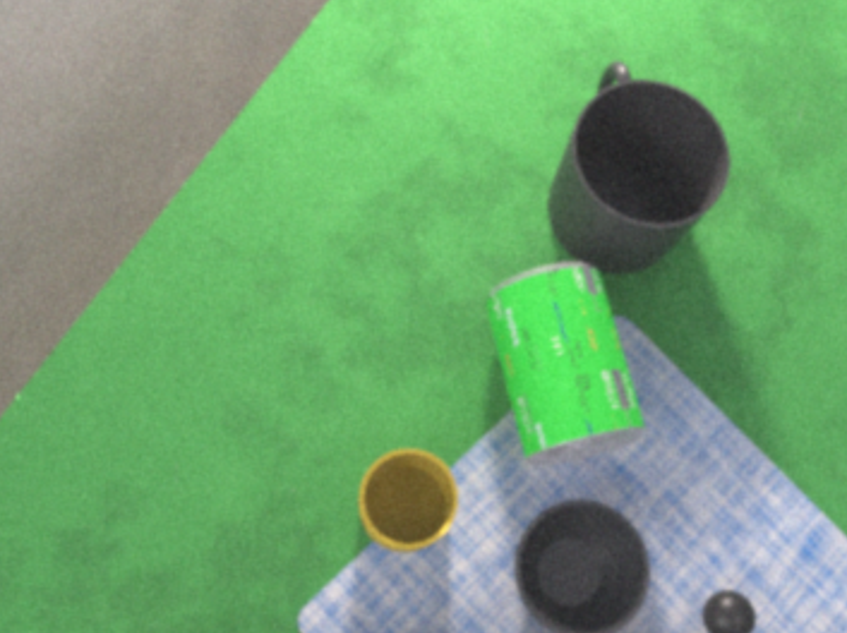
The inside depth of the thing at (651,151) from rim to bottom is 8 cm.
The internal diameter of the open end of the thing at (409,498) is 5 cm.
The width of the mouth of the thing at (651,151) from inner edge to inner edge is 10 cm.
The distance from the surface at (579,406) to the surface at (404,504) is 13 cm.
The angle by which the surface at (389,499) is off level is 0 deg.
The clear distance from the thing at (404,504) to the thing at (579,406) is 5 cm.
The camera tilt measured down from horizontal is 72 deg.
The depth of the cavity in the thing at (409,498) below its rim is 4 cm.
